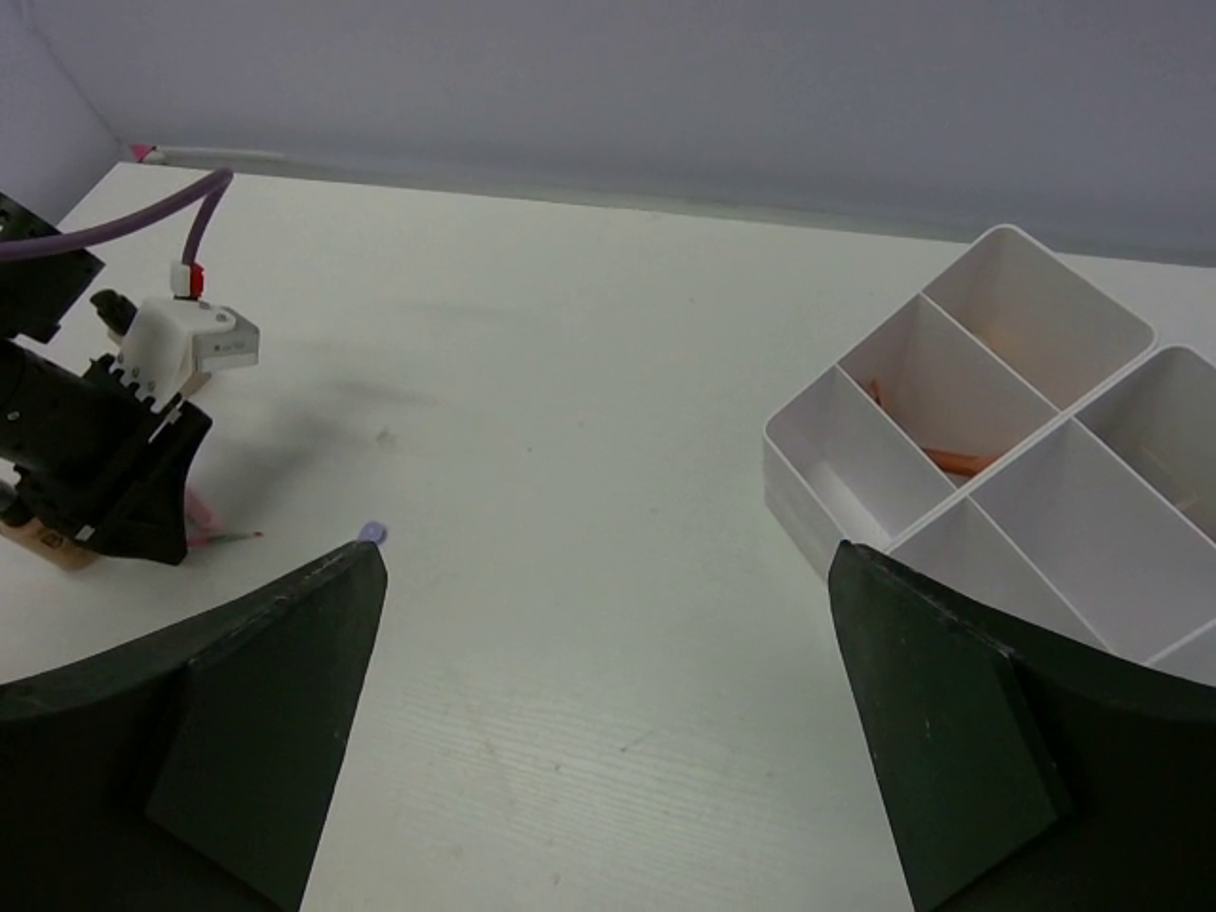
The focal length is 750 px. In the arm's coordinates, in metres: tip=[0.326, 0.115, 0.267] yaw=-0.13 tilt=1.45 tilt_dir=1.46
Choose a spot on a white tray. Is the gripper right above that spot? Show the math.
White tray: pixel (1083, 532)
Where the gripper would land: (690, 797)
Gap right in the image ~ 0.195 m
Gap up in the image ~ 0.099 m
Image right, in the arm's axes = (cos(yaw), sin(yaw)) = (cos(-0.13), sin(-0.13)) = (0.992, -0.130)
Image up, in the arm's axes = (-sin(yaw), cos(yaw)) = (0.130, 0.992)
Move = gap right * image right + gap up * image up = 0.195 * (0.992, -0.130) + 0.099 * (0.130, 0.992) = (0.206, 0.073) m
Goal = tip + move = (0.326, 0.115) + (0.206, 0.073) = (0.532, 0.188) m
Length of the move = sqrt(0.206**2 + 0.073**2) = 0.219 m
Lined up (within 0.02 m)? 0.219 >= 0.02, so no
